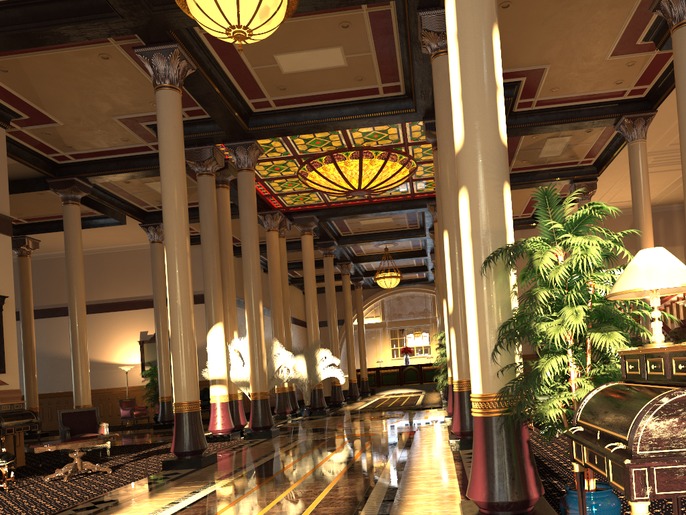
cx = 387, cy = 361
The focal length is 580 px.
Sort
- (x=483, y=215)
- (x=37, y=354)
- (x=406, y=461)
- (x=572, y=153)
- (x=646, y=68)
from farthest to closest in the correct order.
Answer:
(x=37, y=354)
(x=572, y=153)
(x=646, y=68)
(x=406, y=461)
(x=483, y=215)

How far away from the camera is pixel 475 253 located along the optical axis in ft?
12.4

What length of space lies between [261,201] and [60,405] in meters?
10.9

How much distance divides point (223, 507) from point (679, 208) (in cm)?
2095

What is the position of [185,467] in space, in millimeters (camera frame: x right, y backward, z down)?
(-2764, -7989, 1457)

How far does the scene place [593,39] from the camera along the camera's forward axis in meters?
9.41

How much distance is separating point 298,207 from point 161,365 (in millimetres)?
6004

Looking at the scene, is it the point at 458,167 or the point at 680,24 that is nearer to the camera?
the point at 458,167

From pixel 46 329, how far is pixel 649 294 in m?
22.6

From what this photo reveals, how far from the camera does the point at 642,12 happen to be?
8773 millimetres

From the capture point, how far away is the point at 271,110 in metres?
10.9

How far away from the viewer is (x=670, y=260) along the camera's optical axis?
8.20ft

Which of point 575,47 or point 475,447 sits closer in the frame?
point 475,447

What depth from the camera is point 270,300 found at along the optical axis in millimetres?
16463

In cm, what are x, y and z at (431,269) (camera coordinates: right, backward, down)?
(199, -2830, -444)

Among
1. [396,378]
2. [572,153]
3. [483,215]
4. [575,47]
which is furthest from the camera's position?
[396,378]

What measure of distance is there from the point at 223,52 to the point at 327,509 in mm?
7515

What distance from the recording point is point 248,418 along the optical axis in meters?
18.3

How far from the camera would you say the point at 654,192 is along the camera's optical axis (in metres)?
19.3

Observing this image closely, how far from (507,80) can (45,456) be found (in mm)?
11260

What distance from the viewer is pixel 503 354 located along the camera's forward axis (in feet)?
12.3

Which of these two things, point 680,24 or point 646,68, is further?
point 646,68

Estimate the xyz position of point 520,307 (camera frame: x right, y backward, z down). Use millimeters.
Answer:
(838, -3719, -344)
